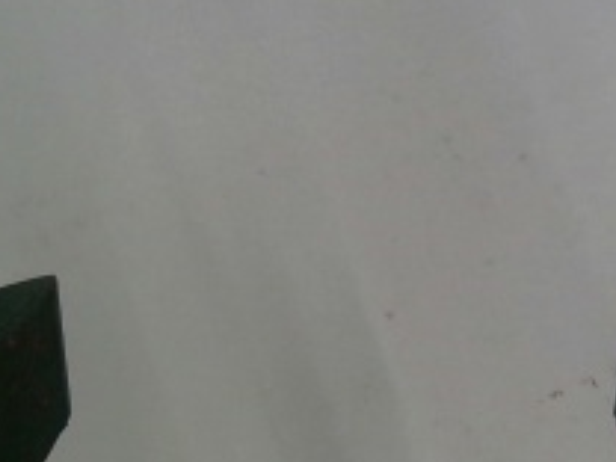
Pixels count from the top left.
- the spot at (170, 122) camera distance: 20.0 cm.
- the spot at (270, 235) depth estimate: 19.8 cm.
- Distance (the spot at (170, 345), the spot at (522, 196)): 11.8 cm.
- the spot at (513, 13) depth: 21.0 cm.
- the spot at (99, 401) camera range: 19.0 cm.
